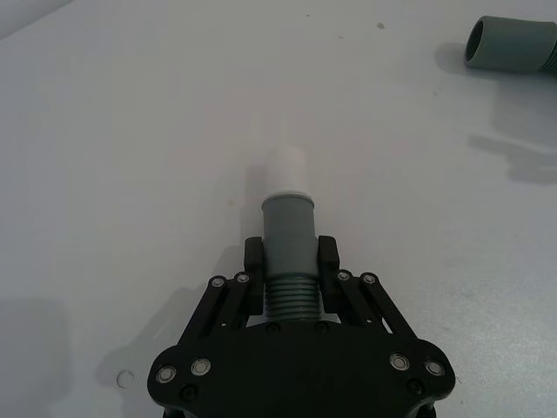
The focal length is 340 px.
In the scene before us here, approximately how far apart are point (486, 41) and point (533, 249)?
5.25 inches

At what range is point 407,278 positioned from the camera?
0.17 m

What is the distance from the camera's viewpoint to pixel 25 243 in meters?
0.17

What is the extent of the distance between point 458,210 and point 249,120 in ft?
0.44

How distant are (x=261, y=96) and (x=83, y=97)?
0.373 feet

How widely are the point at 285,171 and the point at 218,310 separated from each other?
0.238 ft

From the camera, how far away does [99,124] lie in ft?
0.68

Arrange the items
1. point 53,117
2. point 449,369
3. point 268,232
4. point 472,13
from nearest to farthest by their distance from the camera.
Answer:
point 449,369 → point 268,232 → point 53,117 → point 472,13

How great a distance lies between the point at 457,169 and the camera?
20.4cm

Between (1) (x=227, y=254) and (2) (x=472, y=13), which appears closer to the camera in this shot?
(1) (x=227, y=254)

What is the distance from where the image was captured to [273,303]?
0.490 feet

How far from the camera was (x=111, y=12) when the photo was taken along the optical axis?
0.24 metres

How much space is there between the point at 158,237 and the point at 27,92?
0.445 feet

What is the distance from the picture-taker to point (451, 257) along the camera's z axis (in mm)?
180

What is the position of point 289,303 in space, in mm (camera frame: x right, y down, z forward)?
(5, 40, 148)

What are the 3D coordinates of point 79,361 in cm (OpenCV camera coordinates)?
(-9.1, 6.9, 15.5)

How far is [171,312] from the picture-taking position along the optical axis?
0.17m

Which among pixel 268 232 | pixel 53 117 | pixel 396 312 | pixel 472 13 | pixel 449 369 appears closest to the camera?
pixel 449 369

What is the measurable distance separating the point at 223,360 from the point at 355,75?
199mm

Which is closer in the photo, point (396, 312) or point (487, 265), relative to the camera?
point (396, 312)

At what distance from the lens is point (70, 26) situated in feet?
0.78

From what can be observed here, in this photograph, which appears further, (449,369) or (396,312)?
(396,312)

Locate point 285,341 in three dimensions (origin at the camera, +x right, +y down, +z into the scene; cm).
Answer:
(0.2, 4.0, 10.3)
